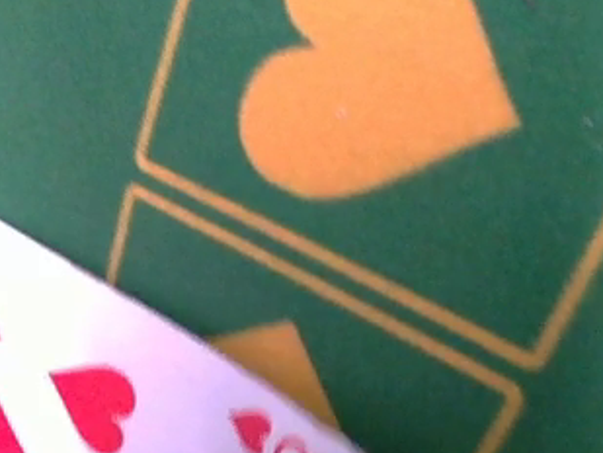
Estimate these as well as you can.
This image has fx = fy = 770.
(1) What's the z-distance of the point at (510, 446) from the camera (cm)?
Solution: I'd estimate 8.1 cm.
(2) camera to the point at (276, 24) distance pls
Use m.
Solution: Roughly 0.089 m from the viewpoint.
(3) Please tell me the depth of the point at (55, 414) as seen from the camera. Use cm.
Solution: 10.9 cm.
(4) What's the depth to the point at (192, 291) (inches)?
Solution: About 3.9 in from the camera.
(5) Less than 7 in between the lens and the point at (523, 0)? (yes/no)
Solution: Yes
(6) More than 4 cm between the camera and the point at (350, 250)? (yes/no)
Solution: Yes
